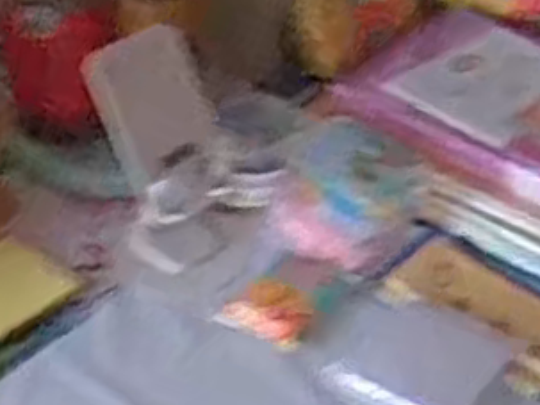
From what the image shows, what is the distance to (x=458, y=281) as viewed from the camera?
712 mm

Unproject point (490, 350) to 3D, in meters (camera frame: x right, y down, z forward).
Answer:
(0.135, 0.090, 0.672)

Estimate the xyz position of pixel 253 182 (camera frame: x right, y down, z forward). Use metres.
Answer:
(-0.011, -0.014, 0.760)

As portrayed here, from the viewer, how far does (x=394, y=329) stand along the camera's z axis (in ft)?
2.246

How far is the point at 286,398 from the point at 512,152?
23.8 cm

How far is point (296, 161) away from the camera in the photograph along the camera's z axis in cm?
76.8

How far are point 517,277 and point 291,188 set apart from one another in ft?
0.540

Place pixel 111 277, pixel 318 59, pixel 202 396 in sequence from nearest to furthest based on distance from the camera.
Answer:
pixel 202 396, pixel 111 277, pixel 318 59

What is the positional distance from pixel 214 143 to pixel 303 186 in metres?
0.068

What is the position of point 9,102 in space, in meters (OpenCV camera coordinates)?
(-0.181, -0.069, 0.768)

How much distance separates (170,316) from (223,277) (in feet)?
0.166

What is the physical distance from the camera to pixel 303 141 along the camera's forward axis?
2.540 feet

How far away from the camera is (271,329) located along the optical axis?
2.248ft

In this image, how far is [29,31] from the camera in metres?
0.743

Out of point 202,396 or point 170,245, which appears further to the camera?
point 170,245

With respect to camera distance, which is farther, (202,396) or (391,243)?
(391,243)

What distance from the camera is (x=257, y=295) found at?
699 millimetres

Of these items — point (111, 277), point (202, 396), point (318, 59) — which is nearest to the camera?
point (202, 396)

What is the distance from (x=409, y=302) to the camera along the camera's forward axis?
2.316 feet

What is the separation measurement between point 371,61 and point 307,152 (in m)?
0.121

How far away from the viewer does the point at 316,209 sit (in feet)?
2.454

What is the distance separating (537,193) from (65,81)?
33.4cm
